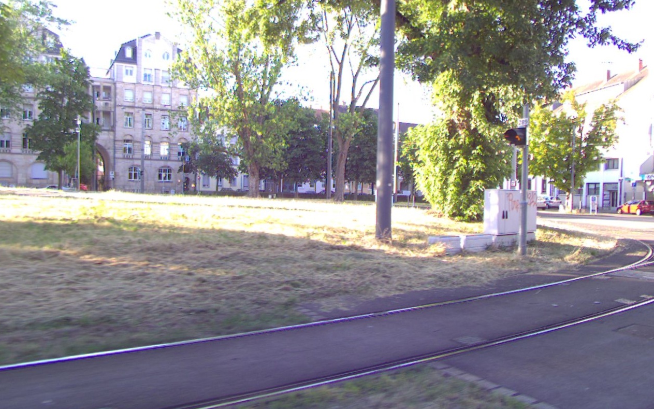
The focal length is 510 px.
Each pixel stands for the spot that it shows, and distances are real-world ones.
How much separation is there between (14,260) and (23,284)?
1.66 m

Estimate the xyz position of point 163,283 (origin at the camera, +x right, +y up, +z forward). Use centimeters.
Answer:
(-207, -97, 634)

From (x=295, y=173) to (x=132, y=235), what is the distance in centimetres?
5643

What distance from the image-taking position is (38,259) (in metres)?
6.89

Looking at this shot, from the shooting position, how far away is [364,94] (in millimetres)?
38861

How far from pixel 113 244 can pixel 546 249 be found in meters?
9.98

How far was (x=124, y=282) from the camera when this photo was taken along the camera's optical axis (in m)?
6.27

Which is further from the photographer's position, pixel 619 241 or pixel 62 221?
pixel 619 241

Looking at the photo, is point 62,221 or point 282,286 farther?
point 62,221

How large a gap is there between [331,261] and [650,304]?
446 cm

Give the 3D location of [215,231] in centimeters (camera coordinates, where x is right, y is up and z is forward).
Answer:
(-229, -53, 1029)

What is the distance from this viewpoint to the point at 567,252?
12144mm

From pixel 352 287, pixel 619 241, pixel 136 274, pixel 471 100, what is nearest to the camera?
pixel 136 274

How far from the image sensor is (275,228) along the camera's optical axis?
1089cm

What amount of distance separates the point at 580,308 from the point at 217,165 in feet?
216

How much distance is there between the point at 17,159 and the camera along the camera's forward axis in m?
71.5

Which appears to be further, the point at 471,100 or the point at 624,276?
the point at 471,100

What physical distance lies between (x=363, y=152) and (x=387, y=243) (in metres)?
50.0

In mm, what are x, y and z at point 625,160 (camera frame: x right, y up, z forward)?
(31889, 4594, 57535)

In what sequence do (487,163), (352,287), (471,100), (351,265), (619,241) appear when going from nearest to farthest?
(352,287), (351,265), (471,100), (619,241), (487,163)

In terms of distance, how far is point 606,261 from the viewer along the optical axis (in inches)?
462

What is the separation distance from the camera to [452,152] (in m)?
16.8

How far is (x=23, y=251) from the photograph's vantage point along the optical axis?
732 cm
